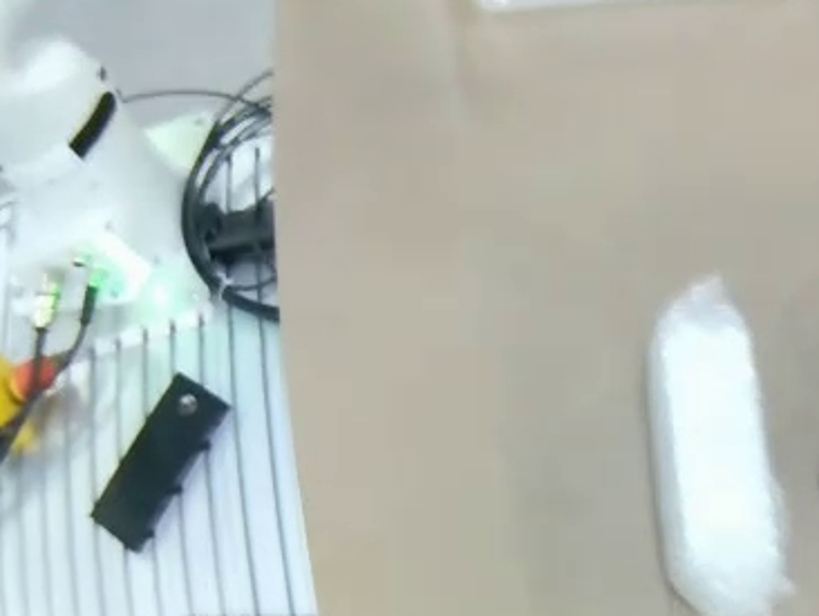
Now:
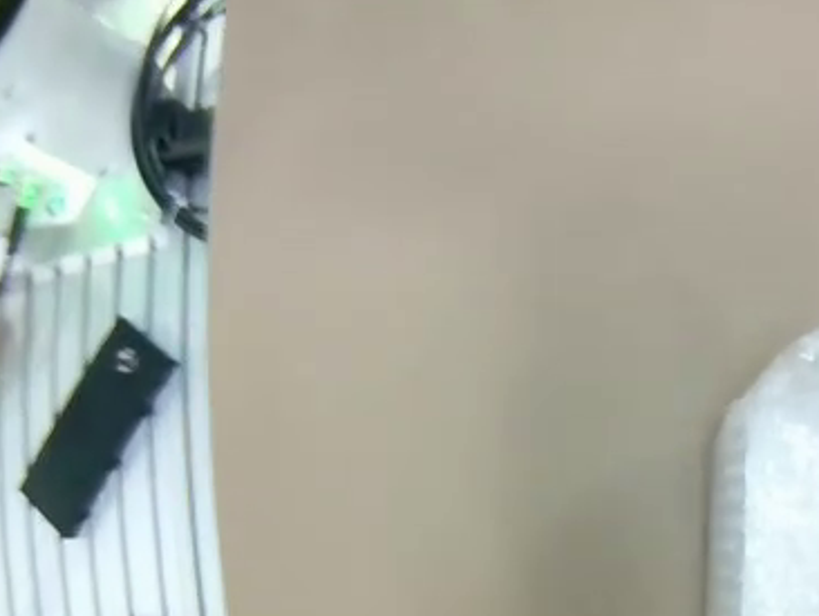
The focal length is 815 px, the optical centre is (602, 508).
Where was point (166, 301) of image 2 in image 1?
[216, 360]
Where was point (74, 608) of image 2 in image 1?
[139, 614]
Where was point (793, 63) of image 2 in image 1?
[673, 139]
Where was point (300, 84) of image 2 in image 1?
[336, 177]
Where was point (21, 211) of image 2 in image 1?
[91, 289]
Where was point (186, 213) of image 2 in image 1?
[231, 290]
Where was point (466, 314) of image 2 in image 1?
[470, 318]
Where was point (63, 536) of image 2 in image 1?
[129, 553]
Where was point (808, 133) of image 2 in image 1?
[688, 182]
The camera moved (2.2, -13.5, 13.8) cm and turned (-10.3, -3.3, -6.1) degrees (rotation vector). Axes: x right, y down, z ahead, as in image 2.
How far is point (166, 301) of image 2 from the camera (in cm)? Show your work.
Match in image 1: (216, 360)
Lens distortion: too large to triangulate
Depth ≈ 49.8 cm
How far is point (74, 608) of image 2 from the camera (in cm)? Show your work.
Match in image 1: (139, 614)
Lens distortion: too large to triangulate
Depth ≈ 49.6 cm
